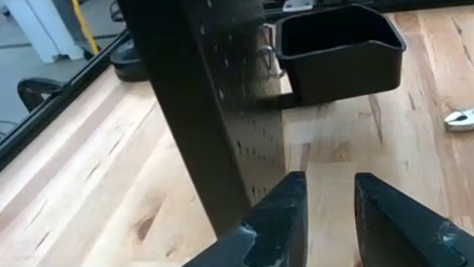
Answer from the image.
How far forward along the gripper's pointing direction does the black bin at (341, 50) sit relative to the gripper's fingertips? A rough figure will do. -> Approx. 0.23 metres
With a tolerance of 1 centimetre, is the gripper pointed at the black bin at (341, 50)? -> No
